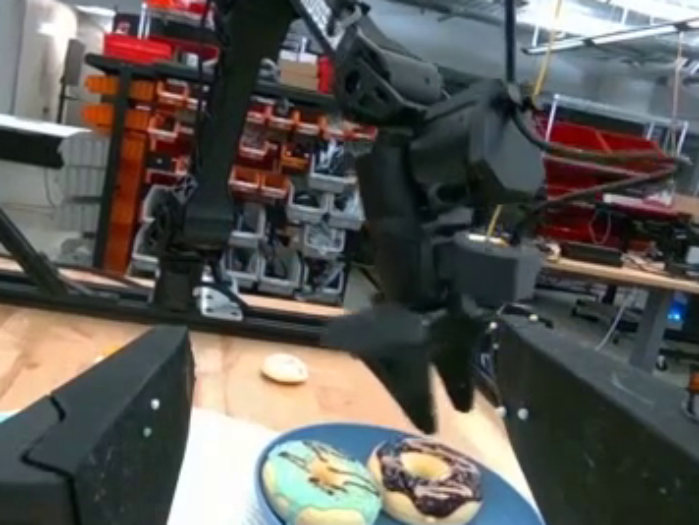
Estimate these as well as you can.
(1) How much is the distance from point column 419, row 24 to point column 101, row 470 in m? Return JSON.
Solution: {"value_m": 5.21}
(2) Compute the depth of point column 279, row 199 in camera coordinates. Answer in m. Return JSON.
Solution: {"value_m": 2.36}
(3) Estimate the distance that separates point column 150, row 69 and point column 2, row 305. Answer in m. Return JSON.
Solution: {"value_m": 1.89}
